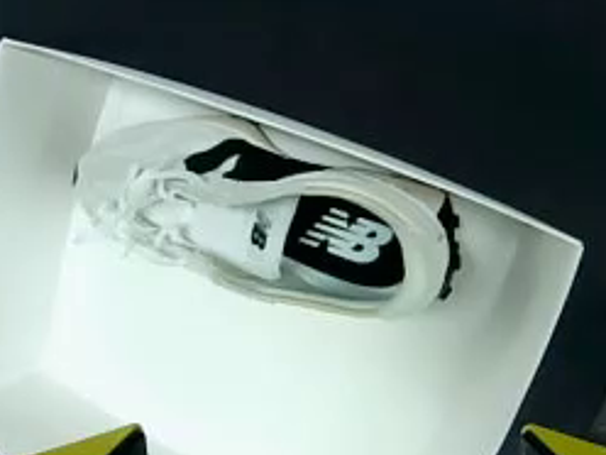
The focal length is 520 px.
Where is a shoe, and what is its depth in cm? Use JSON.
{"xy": [196, 192], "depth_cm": 31.6}
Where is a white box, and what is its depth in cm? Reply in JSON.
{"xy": [326, 446], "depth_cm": 40.0}
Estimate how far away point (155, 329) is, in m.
0.423
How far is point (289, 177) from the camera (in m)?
0.298
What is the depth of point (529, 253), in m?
0.321
